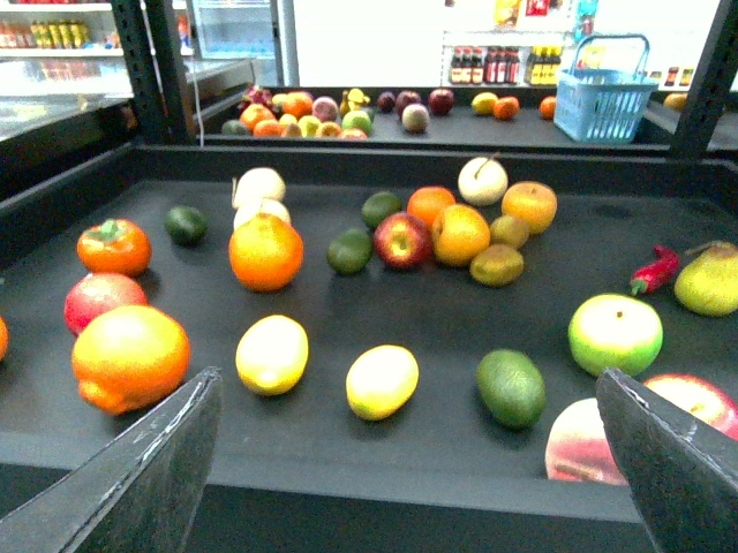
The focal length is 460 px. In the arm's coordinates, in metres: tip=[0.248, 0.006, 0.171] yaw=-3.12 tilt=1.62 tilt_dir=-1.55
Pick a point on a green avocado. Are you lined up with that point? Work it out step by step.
Green avocado: at (512, 387)
Spot straight below the gripper: below the picture
Offset right in the picture ≈ 0.113 m
Offset up in the picture ≈ 0.237 m
Picture right, in the arm's axes = (cos(yaw), sin(yaw)) = (cos(-3.12), sin(-3.12)) = (-1.000, -0.022)
Picture up, in the arm's axes = (-sin(yaw), cos(yaw)) = (0.022, -1.000)
Move = offset right × picture right + offset up × picture up = 0.113 × (-1.000, -0.022) + 0.237 × (0.022, -1.000) = (-0.108, -0.239) m
New position = tip + move = (0.248, 0.006) + (-0.108, -0.239) = (0.140, -0.233) m
Length of the move = √((-0.108)² + (-0.239)²) = 0.262 m
Lined up (within 0.02 m)? 0.262 ≥ 0.02, so no
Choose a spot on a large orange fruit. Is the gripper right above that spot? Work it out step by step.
Large orange fruit: at (129, 356)
Spot straight below the gripper: below the picture
Offset right in the picture ≈ -0.220 m
Offset up in the picture ≈ 0.243 m
Picture right, in the arm's axes = (cos(yaw), sin(yaw)) = (cos(-3.12), sin(-3.12)) = (-1.000, -0.022)
Picture up, in the arm's axes = (-sin(yaw), cos(yaw)) = (0.022, -1.000)
Move = offset right × picture right + offset up × picture up = -0.220 × (-1.000, -0.022) + 0.243 × (0.022, -1.000) = (0.225, -0.238) m
New position = tip + move = (0.248, 0.006) + (0.225, -0.238) = (0.473, -0.232) m
Length of the move = √(0.225² + (-0.238)²) = 0.328 m
Lined up (within 0.02 m)? 0.328 ≥ 0.02, so no
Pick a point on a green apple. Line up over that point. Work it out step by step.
Green apple: at (615, 332)
Spot straight below the gripper: below the picture
Offset right in the picture ≈ 0.226 m
Offset up in the picture ≈ 0.293 m
Picture right, in the arm's axes = (cos(yaw), sin(yaw)) = (cos(-3.12), sin(-3.12)) = (-1.000, -0.022)
Picture up, in the arm's axes = (-sin(yaw), cos(yaw)) = (0.022, -1.000)
Move = offset right × picture right + offset up × picture up = 0.226 × (-1.000, -0.022) + 0.293 × (0.022, -1.000) = (-0.220, -0.298) m
New position = tip + move = (0.248, 0.006) + (-0.220, -0.298) = (0.028, -0.292) m
Length of the move = √((-0.220)² + (-0.298)²) = 0.370 m
Already lined up (within 0.02 m)? 0.370 ≥ 0.02, so no
